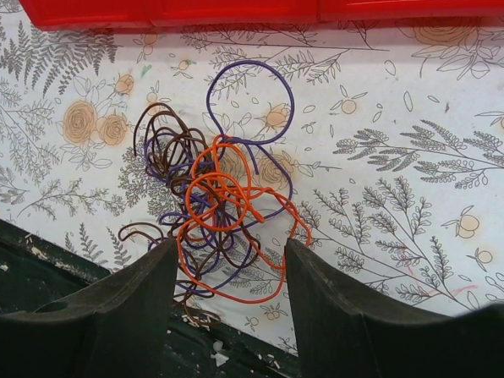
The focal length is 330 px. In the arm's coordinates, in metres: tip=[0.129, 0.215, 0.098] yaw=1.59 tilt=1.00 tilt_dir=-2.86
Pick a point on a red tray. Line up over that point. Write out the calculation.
Red tray: at (48, 13)
Spot straight below the gripper: (279, 241)
Gap right in the picture: about -0.179 m
Gap up in the picture: about 0.182 m
Picture right, in the arm's axes = (cos(yaw), sin(yaw)) = (cos(1.59), sin(1.59)) = (-0.019, 1.000)
Picture up, in the arm's axes = (-sin(yaw), cos(yaw)) = (-1.000, -0.019)
Move = gap right * picture right + gap up * picture up = -0.179 * (-0.019, 1.000) + 0.182 * (-1.000, -0.019) = (-0.179, -0.182) m
Goal = tip + move = (0.129, 0.215) + (-0.179, -0.182) = (-0.050, 0.033) m
Distance to move = sqrt((-0.179)^2 + (-0.182)^2) = 0.255 m
Already lined up (within 0.02 m)? 0.255 >= 0.02, so no
